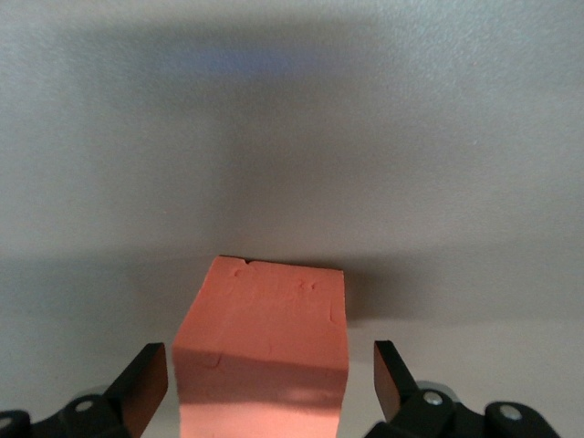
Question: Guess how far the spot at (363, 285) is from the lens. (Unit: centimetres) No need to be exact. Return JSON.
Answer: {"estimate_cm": 16}

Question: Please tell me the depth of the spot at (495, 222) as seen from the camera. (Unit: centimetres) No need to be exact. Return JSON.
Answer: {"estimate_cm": 14}

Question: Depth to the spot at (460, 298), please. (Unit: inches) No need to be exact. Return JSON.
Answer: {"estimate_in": 6}

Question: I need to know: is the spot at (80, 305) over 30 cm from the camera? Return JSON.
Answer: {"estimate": false}

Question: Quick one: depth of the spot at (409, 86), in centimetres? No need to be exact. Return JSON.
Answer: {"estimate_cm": 12}

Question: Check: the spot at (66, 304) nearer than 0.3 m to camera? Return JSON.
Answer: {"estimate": true}

